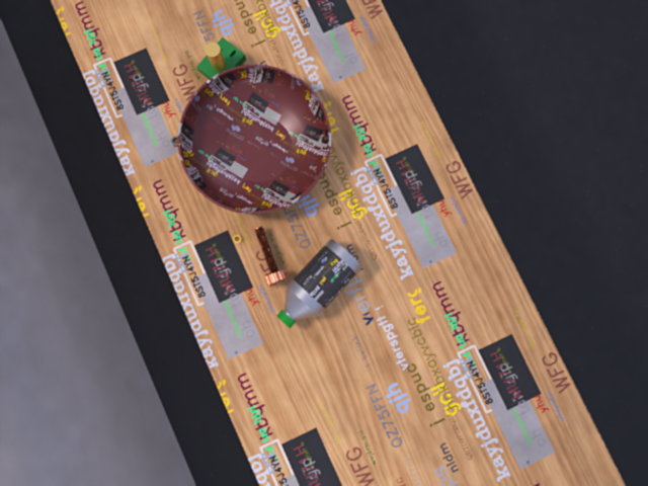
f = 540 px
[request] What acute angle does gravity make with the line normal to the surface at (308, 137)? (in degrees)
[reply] 27
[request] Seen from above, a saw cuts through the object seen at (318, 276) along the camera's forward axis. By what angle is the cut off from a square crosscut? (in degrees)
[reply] 47
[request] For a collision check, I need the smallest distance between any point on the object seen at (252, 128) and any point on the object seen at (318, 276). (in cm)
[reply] 8
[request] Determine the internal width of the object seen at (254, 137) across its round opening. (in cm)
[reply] 24
